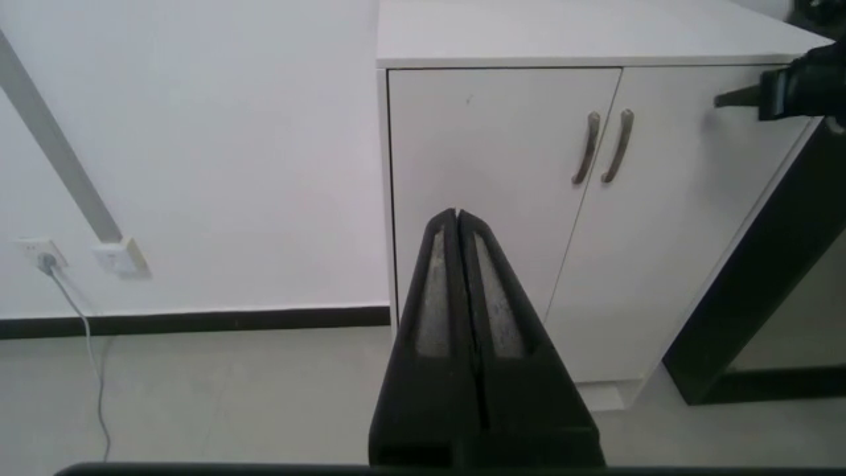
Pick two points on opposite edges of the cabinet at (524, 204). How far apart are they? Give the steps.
True span ≈ 42.4 cm
Edge pixels: (386, 204), (762, 204)
Apparent span = 762 - 386 = 376 px
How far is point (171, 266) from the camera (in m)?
0.81
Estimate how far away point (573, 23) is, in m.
0.43
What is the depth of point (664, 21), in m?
0.45
